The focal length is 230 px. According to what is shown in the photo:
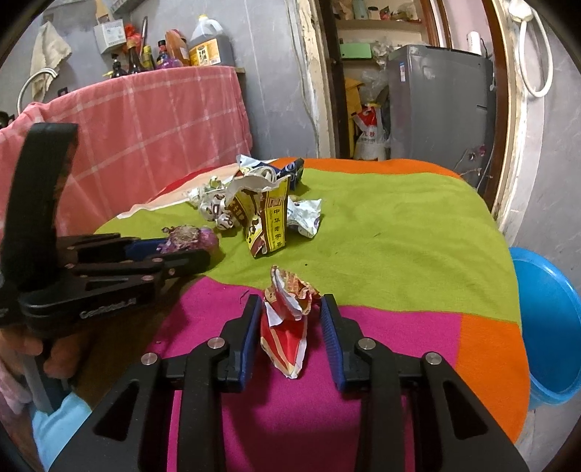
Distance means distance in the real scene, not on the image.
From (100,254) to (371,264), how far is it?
0.203 meters

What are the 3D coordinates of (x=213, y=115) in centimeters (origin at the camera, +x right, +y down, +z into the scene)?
(-19.0, -30.1, 48.3)

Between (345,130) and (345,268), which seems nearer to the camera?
(345,268)

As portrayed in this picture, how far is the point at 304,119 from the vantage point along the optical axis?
25.62 inches

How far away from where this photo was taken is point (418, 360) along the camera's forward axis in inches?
2.60

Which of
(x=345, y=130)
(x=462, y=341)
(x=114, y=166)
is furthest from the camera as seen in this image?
(x=345, y=130)

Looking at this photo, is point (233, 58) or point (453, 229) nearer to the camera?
point (453, 229)

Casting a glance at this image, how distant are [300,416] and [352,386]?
35 mm

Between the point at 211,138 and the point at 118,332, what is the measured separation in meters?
0.489

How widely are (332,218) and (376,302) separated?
0.104 m

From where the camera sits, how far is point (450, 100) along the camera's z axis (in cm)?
68.9

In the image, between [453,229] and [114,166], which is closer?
[453,229]

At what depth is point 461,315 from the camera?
8.8 centimetres

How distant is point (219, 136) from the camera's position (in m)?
0.517

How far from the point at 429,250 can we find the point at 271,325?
0.115 m

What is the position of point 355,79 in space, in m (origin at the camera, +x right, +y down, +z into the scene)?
(0.457, -1.102, 1.261)

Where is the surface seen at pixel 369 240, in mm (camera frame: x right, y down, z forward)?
(58, 3, 159)

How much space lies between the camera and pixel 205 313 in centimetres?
12.9

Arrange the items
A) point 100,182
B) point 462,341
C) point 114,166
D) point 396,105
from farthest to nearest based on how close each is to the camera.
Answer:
1. point 396,105
2. point 114,166
3. point 100,182
4. point 462,341

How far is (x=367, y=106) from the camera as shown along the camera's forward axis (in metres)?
1.348

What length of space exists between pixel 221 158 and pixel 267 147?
245 mm

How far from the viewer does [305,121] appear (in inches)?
25.82

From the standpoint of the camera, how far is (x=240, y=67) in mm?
575
